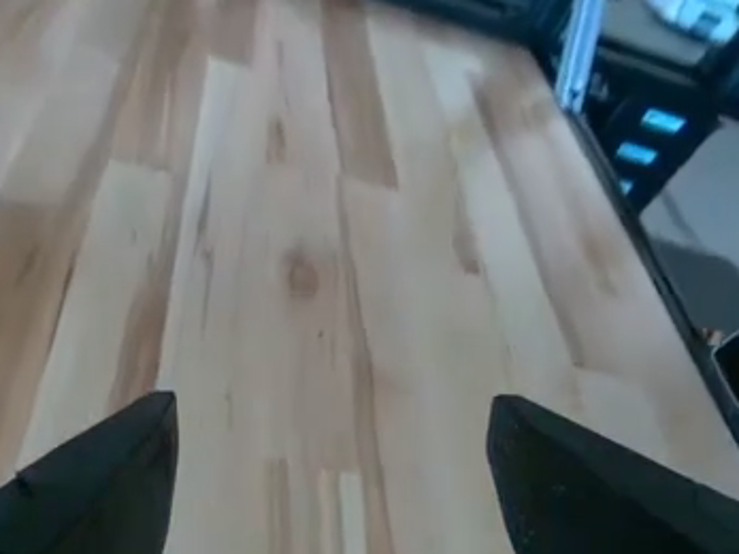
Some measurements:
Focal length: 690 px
Q1. Could you estimate how far the surface at x=569, y=544 is from the camera? (Unit: meters) Digits only.
A1. 0.087

Q2. Could you estimate how far the surface at x=448, y=43 is from the camera? (Unit: meters) Digits only.
A2. 0.645

Q3. Could you estimate how far the surface at x=703, y=503 is from the camera? (Unit: meters) Digits only.
A3. 0.075

